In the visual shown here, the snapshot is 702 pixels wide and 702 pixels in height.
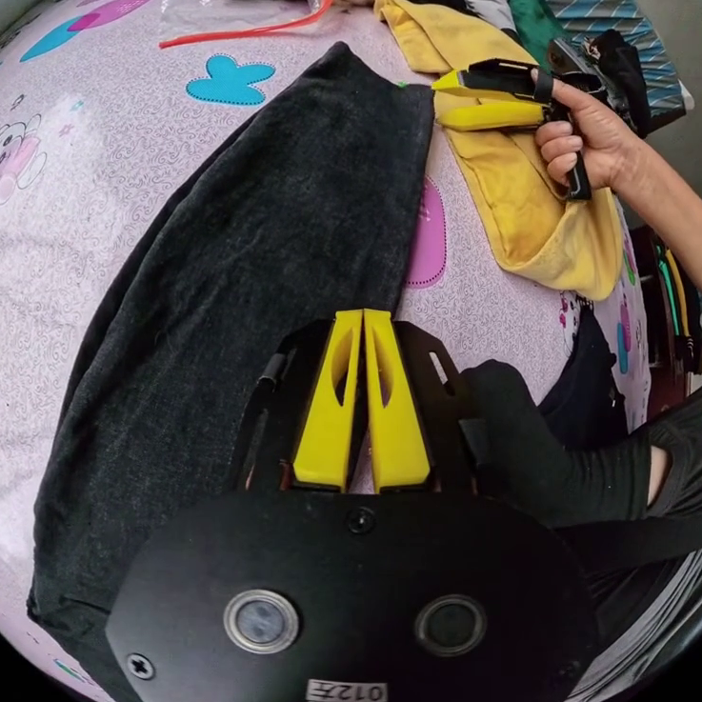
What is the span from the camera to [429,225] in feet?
0.823

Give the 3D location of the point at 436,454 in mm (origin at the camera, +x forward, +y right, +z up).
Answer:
(69, 23, -29)

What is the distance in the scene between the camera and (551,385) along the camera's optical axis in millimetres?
353

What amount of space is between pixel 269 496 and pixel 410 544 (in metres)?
0.032

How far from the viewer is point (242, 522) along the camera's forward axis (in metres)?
0.050

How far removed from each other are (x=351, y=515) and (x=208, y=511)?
3.2 centimetres

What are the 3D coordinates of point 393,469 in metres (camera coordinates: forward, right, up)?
(0.067, 0.011, -0.031)

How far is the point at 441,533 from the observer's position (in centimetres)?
4.8

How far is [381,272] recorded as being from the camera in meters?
0.231

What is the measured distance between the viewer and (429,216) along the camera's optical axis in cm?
25.2

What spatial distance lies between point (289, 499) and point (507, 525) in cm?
4.9

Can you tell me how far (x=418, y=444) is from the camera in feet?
0.236

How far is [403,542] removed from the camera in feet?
0.156

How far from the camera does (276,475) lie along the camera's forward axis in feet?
0.212

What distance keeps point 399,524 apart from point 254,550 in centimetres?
3.0

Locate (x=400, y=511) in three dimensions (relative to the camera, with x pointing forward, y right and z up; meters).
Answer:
(0.053, 0.011, -0.035)
